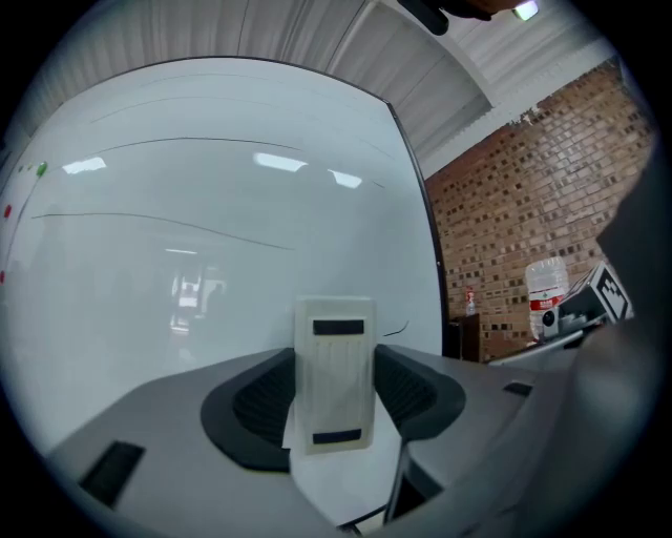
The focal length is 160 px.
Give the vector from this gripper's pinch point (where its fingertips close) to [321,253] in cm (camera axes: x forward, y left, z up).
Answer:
(3.9, 2.1, 6.4)

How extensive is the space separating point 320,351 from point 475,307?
1.501 m

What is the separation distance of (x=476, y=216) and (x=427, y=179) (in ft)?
2.582

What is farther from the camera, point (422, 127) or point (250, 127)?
point (422, 127)

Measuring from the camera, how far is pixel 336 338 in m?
0.090

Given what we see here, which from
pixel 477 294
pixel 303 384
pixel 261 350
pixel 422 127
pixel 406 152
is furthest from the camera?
pixel 422 127

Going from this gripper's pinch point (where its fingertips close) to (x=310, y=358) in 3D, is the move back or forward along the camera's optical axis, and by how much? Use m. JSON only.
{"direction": "back", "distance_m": 0.024}

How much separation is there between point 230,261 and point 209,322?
0.165 ft

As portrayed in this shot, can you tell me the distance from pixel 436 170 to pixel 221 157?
6.919 ft

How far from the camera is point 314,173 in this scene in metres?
0.168

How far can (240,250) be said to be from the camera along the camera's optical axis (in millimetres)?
119

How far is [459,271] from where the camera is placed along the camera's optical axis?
1.195 metres

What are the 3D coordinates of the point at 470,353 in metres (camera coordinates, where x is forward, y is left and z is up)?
(0.889, -1.017, -0.668)

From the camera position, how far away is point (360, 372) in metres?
0.088

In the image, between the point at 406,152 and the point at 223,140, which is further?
the point at 406,152

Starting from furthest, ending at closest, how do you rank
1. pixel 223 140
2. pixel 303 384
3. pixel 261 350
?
1. pixel 223 140
2. pixel 261 350
3. pixel 303 384

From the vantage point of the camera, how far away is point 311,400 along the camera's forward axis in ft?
0.252

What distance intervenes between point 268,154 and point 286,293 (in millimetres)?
154

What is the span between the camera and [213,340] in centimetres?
9.6

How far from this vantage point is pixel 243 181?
0.433 feet

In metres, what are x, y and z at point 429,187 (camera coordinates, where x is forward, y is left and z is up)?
(1.560, -1.077, 0.894)

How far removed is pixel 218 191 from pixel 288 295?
11.7 cm

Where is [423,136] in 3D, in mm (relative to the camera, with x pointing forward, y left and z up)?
(1484, -1079, 1596)

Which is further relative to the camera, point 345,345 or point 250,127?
point 250,127

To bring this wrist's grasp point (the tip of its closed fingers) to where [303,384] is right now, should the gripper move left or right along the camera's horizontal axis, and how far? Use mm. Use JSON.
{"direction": "left", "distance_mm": 27}

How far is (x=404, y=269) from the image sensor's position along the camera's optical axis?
0.191m

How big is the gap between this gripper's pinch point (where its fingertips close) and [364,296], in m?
0.056
